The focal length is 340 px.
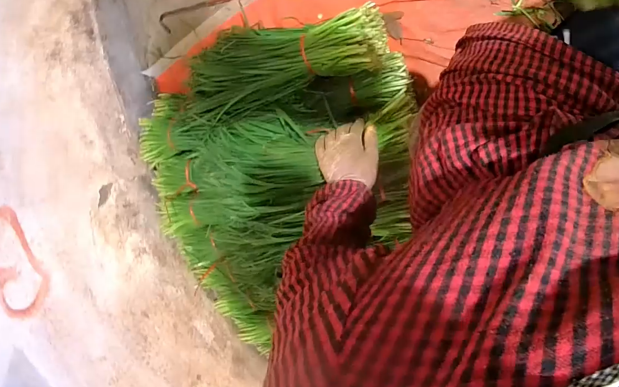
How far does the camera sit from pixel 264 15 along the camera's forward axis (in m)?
0.727

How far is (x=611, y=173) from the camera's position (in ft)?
0.536

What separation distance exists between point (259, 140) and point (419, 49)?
1.240 feet

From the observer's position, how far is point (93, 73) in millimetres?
778

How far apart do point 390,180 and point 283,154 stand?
0.201 m

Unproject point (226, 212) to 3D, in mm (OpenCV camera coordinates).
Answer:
(-173, 43, 691)

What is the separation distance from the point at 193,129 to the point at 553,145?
27.04 inches

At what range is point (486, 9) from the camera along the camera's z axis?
1.799 feet

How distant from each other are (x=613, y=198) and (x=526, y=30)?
9.08 inches

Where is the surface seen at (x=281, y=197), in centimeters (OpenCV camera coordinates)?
(-5.2, 0.7, 63.0)

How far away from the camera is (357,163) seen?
1.764 ft

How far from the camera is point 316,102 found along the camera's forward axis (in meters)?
0.668

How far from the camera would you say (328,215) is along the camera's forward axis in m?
0.459

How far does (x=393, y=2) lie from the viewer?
1.987ft

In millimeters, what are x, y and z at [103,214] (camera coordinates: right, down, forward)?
(-531, 71, 753)

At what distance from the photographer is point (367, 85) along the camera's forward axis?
2.072 ft
